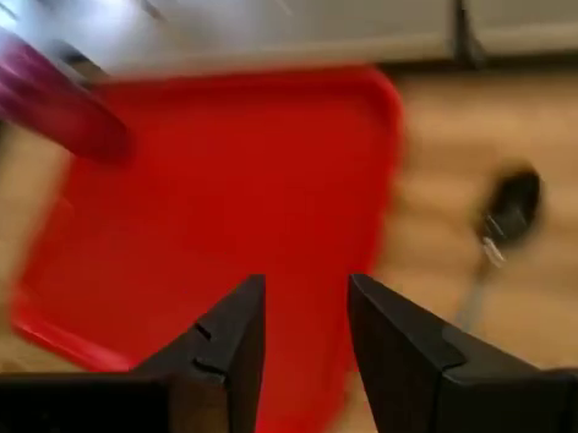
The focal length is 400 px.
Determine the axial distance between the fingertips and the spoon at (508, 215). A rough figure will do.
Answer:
0.18 m.
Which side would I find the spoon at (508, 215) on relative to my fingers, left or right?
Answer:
Right.
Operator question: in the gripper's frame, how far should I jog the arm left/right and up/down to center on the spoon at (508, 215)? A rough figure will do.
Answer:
0.16 m right, 0.04 m down.
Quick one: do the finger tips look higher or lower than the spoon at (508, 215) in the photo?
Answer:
Lower.
